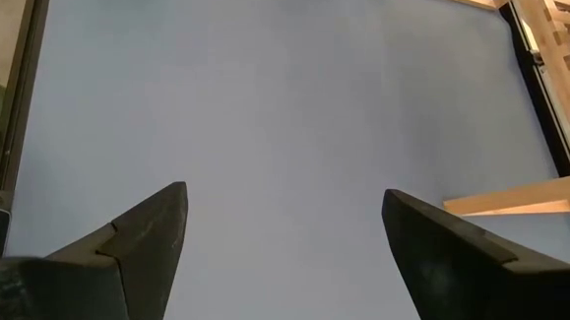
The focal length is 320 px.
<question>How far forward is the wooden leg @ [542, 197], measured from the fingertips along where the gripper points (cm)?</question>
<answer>17.2 cm</answer>
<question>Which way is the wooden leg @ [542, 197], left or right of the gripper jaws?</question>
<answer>right</answer>
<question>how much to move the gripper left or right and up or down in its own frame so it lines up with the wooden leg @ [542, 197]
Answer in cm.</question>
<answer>right 26.2 cm and down 9.5 cm</answer>
